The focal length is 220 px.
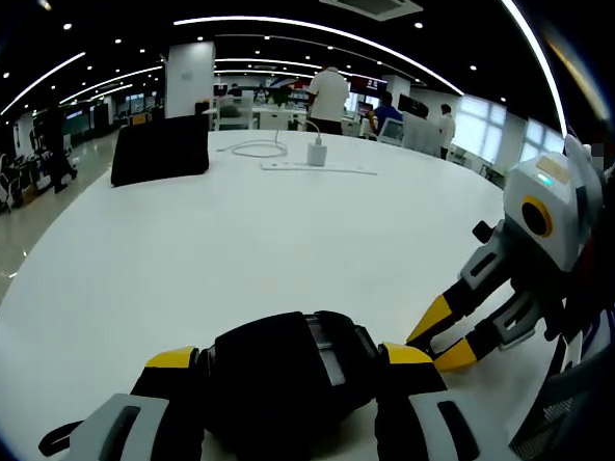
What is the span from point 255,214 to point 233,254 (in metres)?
0.09

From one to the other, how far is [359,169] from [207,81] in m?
5.15

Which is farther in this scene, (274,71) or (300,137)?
(274,71)

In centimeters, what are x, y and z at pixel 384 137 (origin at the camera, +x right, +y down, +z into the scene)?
(98.1, -118.2, 250.8)

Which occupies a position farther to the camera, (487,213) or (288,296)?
(487,213)

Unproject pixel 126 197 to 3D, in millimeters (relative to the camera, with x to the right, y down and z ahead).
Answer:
(-323, -64, 295)

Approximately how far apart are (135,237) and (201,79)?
17.492 ft

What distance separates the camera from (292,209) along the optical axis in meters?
0.32

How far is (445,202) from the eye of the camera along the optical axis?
47.5cm

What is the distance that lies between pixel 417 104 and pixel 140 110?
6.33m

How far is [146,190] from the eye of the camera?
32.4cm

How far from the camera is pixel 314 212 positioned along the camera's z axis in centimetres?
32.1

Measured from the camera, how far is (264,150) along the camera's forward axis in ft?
1.99

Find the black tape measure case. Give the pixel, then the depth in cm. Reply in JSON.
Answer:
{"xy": [289, 383], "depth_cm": 5.6}

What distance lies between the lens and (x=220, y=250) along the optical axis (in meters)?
0.22

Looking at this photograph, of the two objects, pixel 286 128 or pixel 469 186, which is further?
pixel 286 128

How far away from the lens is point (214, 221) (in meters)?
0.27

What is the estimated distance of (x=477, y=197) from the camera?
0.63 meters
